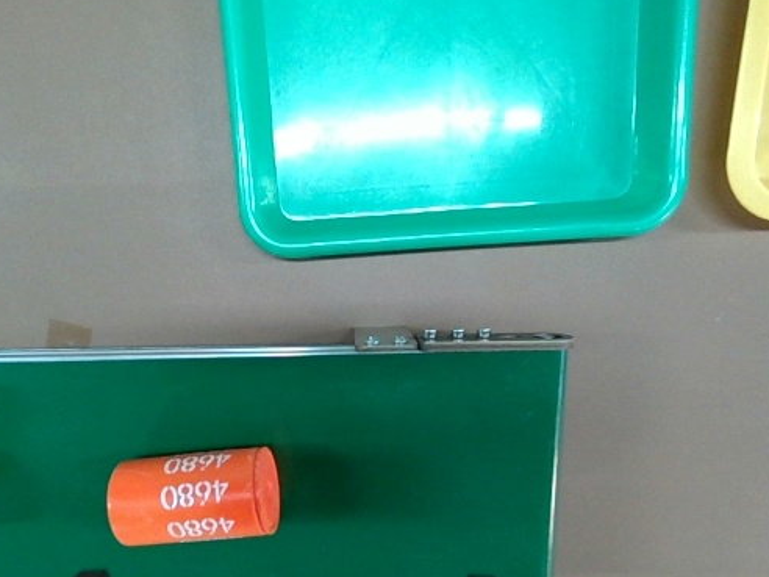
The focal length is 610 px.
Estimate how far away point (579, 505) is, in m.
0.406
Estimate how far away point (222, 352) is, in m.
0.326
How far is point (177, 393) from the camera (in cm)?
32.8
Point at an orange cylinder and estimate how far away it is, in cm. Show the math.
Pixel: (193, 493)
Endpoints: (106, 503), (280, 490)
Apparent size = sqrt((280 - 106)**2 + (503 - 490)**2) = 174 px
Physical size ~ 8.9 cm
Depth = focal length * physical size / apparent size = 610 * 8.9 / 174 = 31.2 cm
